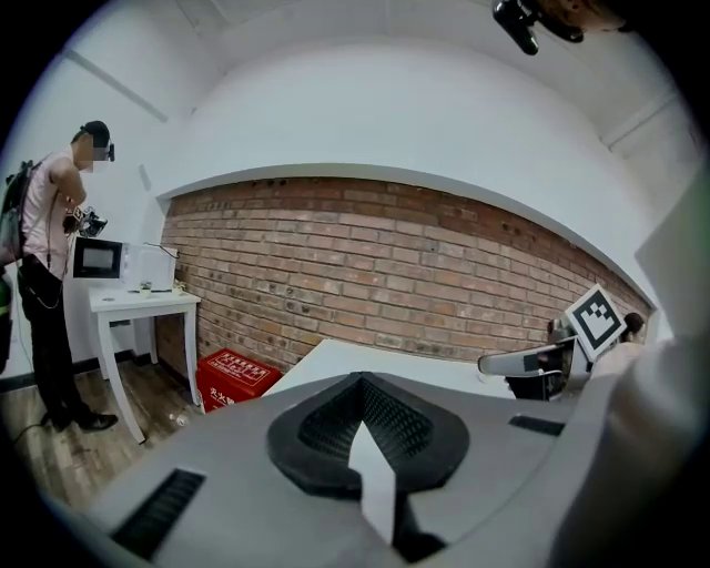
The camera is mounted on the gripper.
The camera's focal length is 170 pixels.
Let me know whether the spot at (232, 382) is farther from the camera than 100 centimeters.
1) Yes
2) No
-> 2)
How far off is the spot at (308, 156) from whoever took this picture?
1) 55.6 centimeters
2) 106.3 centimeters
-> 1)
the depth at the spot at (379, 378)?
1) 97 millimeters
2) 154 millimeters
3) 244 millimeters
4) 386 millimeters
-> 1)
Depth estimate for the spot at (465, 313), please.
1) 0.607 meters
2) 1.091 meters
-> 1)
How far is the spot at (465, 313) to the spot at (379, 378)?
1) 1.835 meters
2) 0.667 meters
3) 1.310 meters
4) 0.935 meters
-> 2)
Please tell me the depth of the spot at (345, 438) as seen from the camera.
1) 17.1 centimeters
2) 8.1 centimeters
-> 2)
